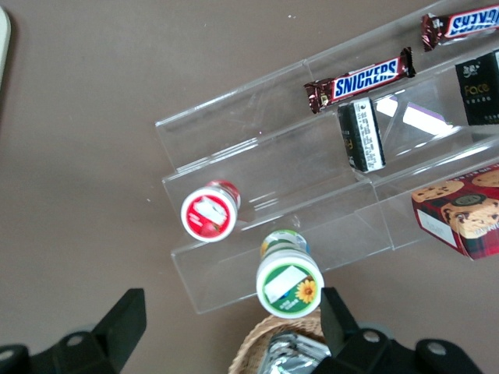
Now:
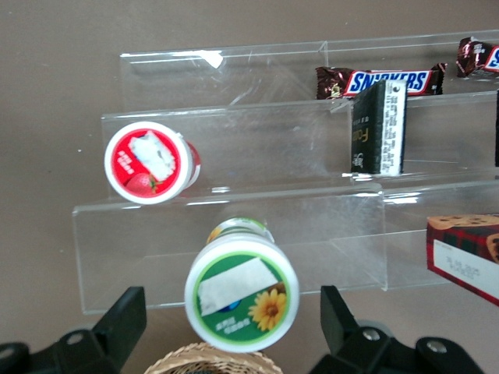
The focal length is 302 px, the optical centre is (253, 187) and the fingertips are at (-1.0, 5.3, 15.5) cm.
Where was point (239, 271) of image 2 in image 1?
[284, 275]
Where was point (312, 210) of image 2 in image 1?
[325, 211]
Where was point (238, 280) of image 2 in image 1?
[284, 280]
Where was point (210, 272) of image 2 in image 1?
[268, 279]
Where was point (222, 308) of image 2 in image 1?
[280, 297]
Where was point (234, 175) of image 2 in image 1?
[267, 193]
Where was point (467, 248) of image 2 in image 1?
[433, 215]
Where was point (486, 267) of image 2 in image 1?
[444, 227]
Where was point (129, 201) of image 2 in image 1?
[205, 242]
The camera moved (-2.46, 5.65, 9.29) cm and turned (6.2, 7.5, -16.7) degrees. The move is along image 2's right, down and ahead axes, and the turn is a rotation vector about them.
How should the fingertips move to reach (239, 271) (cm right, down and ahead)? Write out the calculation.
In image 1: (284, 275)
Lens distortion: small
Corrected for the turn = (284, 275) rotated by (-6.2, -7.5, 16.7) degrees = (213, 311)
Shift in y = 311 - 271 = 40 px
Pixels from centre = 311 - 187 = 124 px
Depth = (focal length * move down - pixels from centre * move ahead) / shift = (302 * 5.65 - 124 * 9.29) / 40 = (1706.3 - 1151.96) / 40 = 554.34 / 40 = 13.9 cm
Right of the camera = (x - centre x) * depth / focal length = (239 - 253) * 13.9 / 302 = -0.6 cm
Down from the camera = (y - centre y) * depth / focal length = (271 - 187) * 13.9 / 302 = 3.9 cm
From the fingertips = (right, down, depth) - fingertips = (-0.6, 3.9, 13.9) - (-1.0, 5.3, 15.5) = (0.4, -1.4, -1.6) cm
Would the fingertips close on that exact spot? maybe
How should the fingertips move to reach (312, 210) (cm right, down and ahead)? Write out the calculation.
In image 1: (325, 211)
Lens distortion: small
Corrected for the turn = (325, 211) rotated by (-6.2, -7.5, 16.7) degrees = (271, 257)
Shift in y = 257 - 210 = 47 px
Pixels from centre = 257 - 187 = 70 px
Depth = (focal length * move down - pixels from centre * move ahead) / shift = (302 * 5.65 - 70 * 9.29) / 47 = (1706.3 - 650.3) / 47 = 1056 / 47 = 22.5 cm
Right of the camera = (x - centre x) * depth / focal length = (312 - 253) * 22.5 / 302 = 4.4 cm
Down from the camera = (y - centre y) * depth / focal length = (210 - 187) * 22.5 / 302 = 1.7 cm
From the fingertips = (right, down, depth) - fingertips = (4.4, 1.7, 22.5) - (-1.0, 5.3, 15.5) = (5.4, -3.6, 7.0) cm
Would the fingertips close on that exact spot? no
